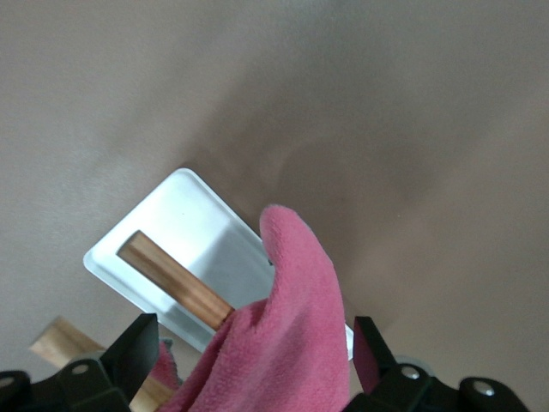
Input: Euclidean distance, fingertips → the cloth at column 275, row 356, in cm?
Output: 1.4 centimetres in a straight line.
